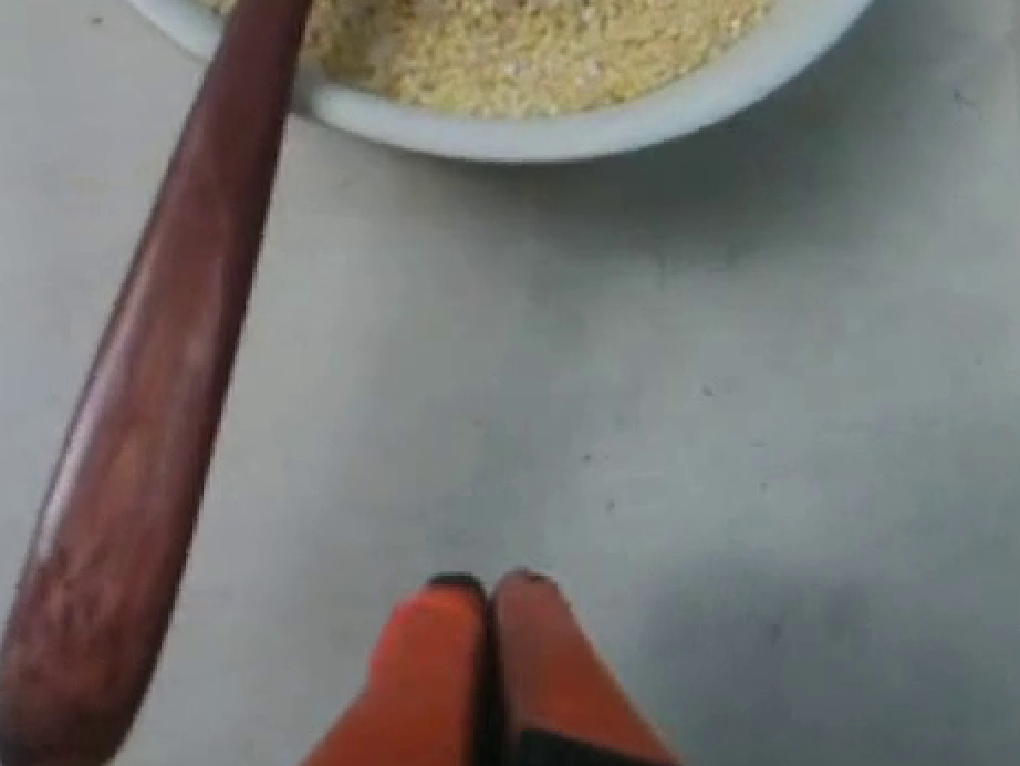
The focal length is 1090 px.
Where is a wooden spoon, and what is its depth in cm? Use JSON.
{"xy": [96, 594], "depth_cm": 10.2}
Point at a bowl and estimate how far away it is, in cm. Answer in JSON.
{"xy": [578, 136], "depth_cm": 12.9}
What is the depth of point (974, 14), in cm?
20.6
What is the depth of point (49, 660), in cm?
10.1
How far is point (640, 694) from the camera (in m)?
0.175
